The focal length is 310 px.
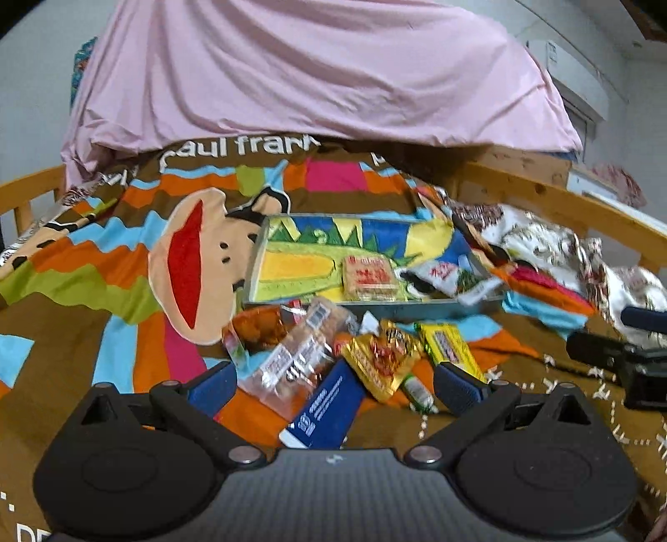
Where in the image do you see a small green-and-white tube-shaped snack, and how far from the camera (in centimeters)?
[417, 392], 25.9 centimeters

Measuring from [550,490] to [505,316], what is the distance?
1.257ft

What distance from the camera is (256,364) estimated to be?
287 mm

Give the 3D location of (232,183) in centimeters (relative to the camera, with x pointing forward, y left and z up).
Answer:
(54.6, 19.7, 20.4)

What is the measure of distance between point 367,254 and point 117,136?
69.5cm

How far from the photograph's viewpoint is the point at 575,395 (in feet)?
0.23

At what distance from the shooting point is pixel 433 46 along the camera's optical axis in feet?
1.98

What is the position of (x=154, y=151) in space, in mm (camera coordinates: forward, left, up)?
(662, 484, 369)

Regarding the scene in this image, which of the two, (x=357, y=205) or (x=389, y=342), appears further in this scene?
(x=357, y=205)

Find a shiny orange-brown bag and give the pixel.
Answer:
(259, 327)

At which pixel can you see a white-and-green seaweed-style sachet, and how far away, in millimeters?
(442,277), 410 millimeters

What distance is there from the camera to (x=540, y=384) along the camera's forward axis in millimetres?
261

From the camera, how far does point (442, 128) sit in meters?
0.70

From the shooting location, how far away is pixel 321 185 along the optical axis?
24.24 inches

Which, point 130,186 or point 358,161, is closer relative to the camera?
point 130,186

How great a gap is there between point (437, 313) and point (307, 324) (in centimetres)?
17.6

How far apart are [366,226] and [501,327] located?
309 mm

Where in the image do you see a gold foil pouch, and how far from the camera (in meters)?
(382, 361), 0.280 meters

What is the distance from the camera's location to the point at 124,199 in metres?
0.46

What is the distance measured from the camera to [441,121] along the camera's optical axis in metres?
0.70

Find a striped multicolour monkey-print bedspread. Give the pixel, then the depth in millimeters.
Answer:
(104, 259), 333 millimeters

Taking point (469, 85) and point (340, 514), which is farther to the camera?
point (469, 85)
